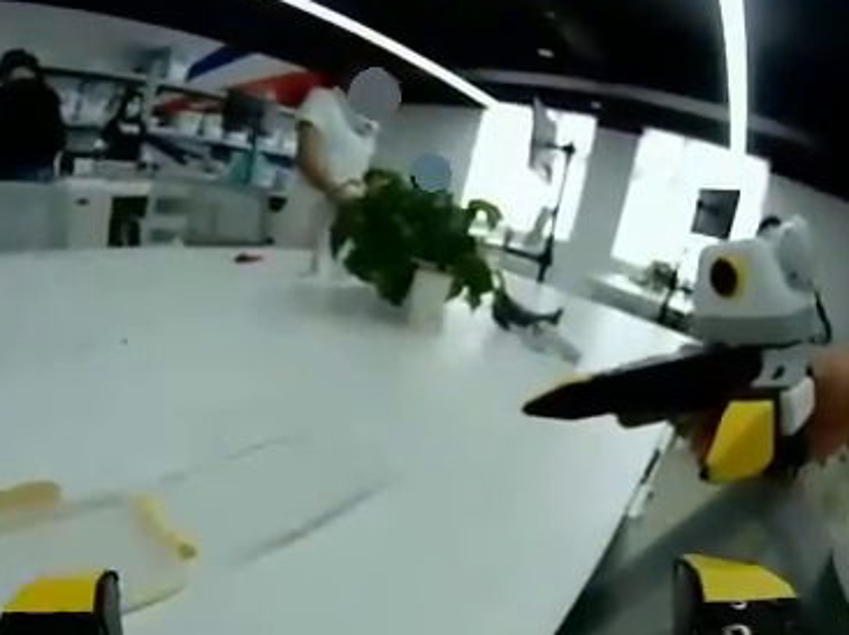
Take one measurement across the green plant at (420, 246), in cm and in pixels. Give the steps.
Actual size ≈ 32.3 cm
Opposite edges: (334, 219), (491, 269)
Apparent size = √((491 − 334)² + (269 − 219)²) = 165 px
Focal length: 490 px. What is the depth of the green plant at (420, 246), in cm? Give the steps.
Depth = focal length × actual size ÷ apparent size = 490 × 32.3 ÷ 165 = 95.9 cm
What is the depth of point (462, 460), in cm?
50.9
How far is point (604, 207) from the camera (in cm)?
488.3
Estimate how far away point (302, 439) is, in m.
0.476
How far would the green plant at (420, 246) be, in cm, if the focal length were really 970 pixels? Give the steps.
Depth = focal length × actual size ÷ apparent size = 970 × 32.3 ÷ 165 = 189.9 cm
